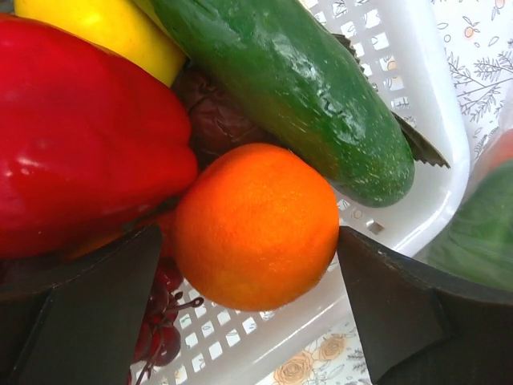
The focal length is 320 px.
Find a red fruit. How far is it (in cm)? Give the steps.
Position in the image: (143, 345)
Edges: (139, 360), (148, 323)
Size in pixels = sqrt((148 - 139)**2 + (360 - 323)**2) = 38 px
Real size ~ 1.7 cm
Distance = focal length * real size / size in pixels = 320 * 1.7 / 38 = 14.3 cm
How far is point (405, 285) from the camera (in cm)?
8.3
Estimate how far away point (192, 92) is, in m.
0.15
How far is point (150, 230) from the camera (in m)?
0.14
